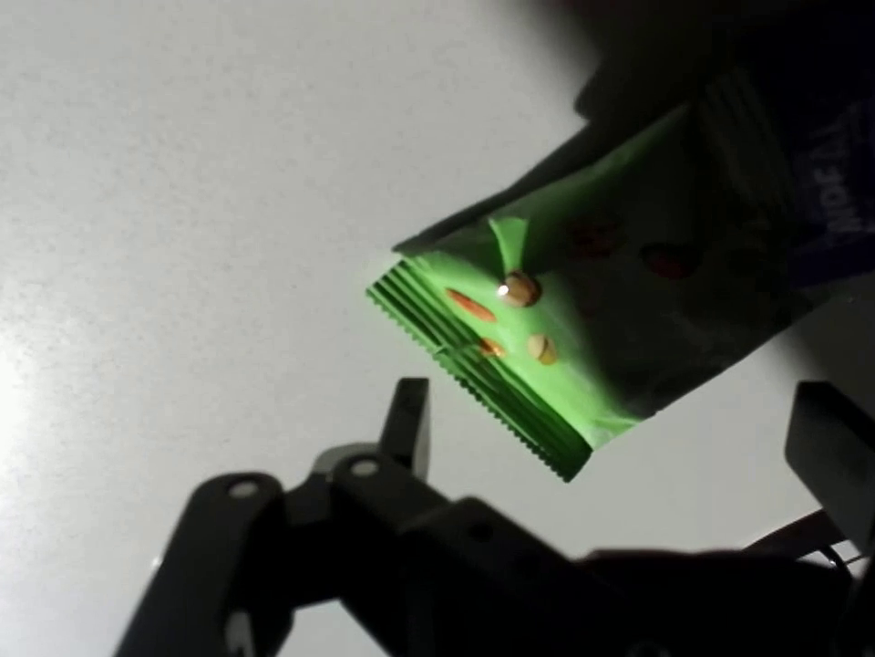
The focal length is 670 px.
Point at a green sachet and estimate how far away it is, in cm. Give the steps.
Pixel: (598, 295)
Endpoints: (462, 383), (749, 180)
Size in the image = √((749 - 462)² + (383 - 180)²) = 352 px
True size ≈ 9.0 cm
Distance = focal length · true size / size in the image = 670 · 9.0 / 352 = 17.1 cm
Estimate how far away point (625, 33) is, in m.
0.138
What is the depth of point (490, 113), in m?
0.148
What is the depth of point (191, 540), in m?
0.095
